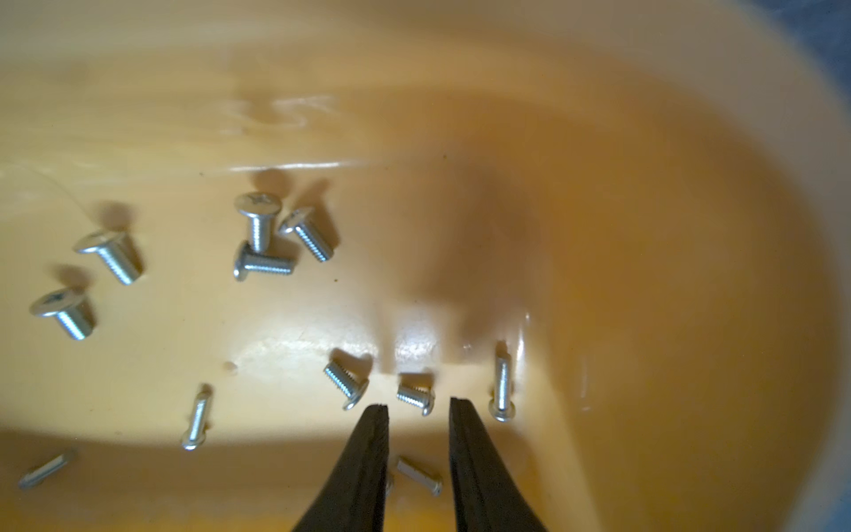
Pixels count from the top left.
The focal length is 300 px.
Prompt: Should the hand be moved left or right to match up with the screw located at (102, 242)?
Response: left

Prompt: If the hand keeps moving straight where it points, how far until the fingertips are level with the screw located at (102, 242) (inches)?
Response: 0.7 inches

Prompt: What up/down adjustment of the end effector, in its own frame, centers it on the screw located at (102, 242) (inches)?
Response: 2.0 inches up

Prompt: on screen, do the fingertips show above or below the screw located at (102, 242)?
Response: below

